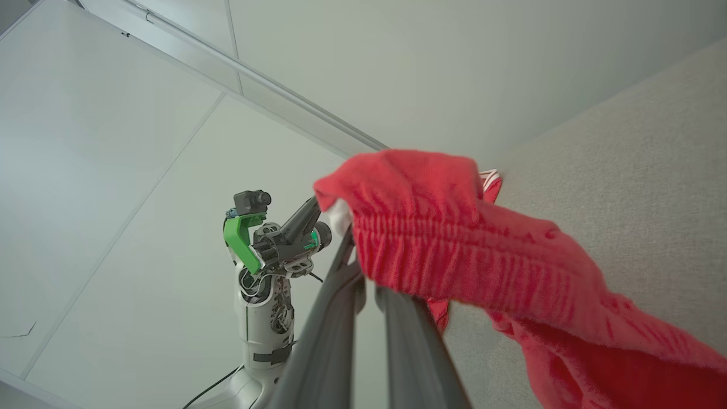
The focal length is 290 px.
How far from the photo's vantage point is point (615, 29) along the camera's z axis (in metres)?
0.553

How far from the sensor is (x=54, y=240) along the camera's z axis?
0.825 metres

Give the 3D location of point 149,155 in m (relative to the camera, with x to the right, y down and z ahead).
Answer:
(-0.695, -0.158, 0.915)

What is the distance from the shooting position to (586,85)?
2.208 ft

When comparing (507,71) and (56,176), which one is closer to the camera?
(507,71)

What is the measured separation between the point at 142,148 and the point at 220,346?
26.78 inches

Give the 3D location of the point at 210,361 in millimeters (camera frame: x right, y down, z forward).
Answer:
(-475, 489, 883)

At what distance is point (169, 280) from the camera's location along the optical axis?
0.887m

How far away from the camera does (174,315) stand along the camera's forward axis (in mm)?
879

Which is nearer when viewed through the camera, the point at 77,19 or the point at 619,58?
the point at 619,58

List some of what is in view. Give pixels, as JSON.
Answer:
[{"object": "garment", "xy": [455, 240]}]

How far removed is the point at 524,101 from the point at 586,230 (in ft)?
1.990

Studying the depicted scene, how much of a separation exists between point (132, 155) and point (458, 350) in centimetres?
107.0

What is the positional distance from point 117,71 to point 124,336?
33.11 inches

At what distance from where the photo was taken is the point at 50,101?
0.844 metres

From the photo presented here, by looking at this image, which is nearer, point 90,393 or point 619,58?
point 619,58

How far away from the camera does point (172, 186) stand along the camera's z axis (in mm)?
922

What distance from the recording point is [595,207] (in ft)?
0.975
